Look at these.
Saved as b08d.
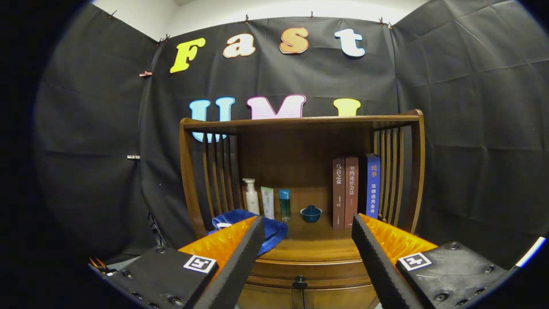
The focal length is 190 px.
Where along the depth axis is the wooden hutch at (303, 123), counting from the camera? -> 38.2 centimetres
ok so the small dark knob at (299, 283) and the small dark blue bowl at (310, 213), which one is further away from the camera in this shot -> The small dark blue bowl
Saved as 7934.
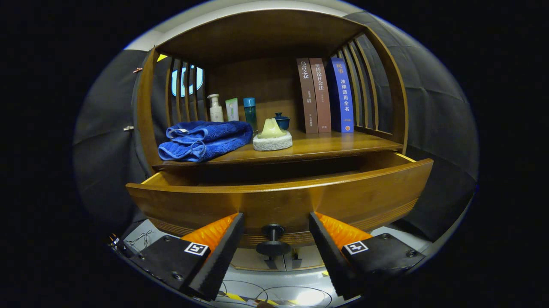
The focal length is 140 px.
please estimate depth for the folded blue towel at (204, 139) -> 22.3 centimetres
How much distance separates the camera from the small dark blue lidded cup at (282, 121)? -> 40.1 centimetres
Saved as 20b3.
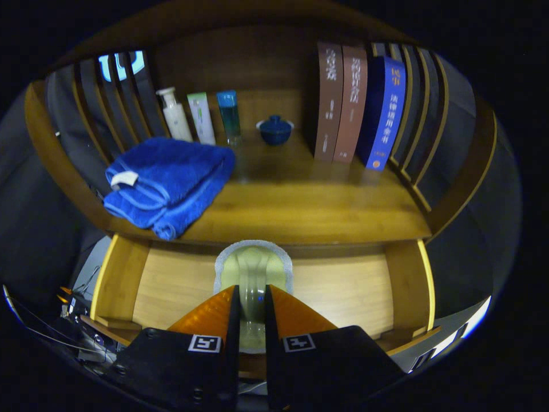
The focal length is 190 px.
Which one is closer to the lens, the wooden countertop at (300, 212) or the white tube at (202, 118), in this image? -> The wooden countertop
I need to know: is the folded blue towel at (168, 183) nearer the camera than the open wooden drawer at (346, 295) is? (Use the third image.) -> Yes
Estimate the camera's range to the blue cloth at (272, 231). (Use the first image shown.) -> 48.4 centimetres
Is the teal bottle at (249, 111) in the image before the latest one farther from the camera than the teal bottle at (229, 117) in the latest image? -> Yes
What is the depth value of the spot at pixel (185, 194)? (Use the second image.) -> 12.8 centimetres
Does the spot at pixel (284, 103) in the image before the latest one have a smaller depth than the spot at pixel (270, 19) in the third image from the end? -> Yes
